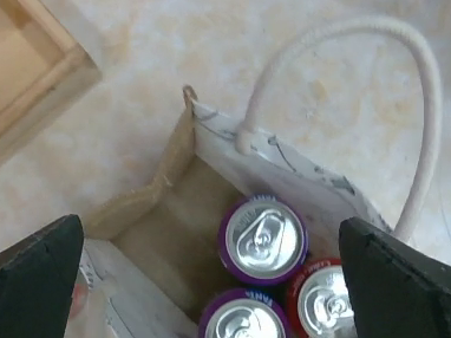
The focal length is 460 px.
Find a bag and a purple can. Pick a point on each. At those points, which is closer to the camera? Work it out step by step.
Bag: pixel (152, 270), depth ≈ 42.7 cm
Purple can: pixel (261, 234), depth ≈ 32.2 cm
Depths: 32.2 < 42.7
Answer: purple can
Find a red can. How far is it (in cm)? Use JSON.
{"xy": [318, 305], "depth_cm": 31.1}
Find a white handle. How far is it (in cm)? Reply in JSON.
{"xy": [405, 33], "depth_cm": 22.8}
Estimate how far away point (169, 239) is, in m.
0.432
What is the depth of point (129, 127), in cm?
45.5
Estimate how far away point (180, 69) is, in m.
0.464
